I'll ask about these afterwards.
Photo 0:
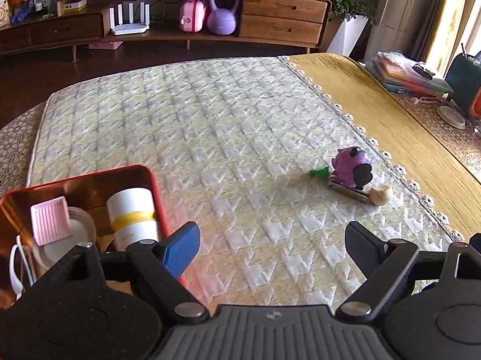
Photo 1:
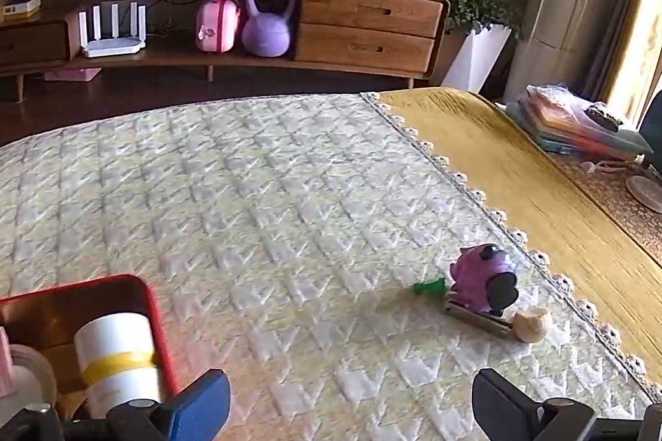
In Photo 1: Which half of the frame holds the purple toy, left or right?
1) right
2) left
1) right
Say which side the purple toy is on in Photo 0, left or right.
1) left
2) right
2) right
